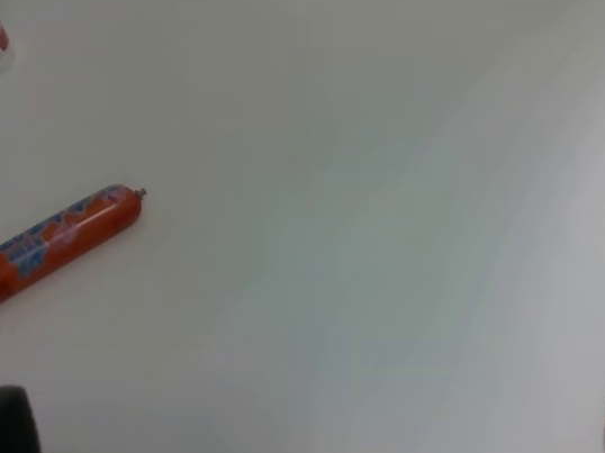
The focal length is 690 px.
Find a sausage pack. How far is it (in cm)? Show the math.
Position in the image: (66, 239)
Opposite edges: (54, 215), (78, 256)
Span in pixels = sqrt((78 - 54)^2 + (256 - 215)^2) = 48 px
Physical span ≈ 2.9 cm
Distance = focal length * physical span / span in pixels = 690 * 2.9 / 48 = 41.7 cm
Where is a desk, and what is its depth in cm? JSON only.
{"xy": [427, 257], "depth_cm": 45.0}
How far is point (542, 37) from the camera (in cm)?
57.1
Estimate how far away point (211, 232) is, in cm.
46.1
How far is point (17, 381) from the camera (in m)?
0.400
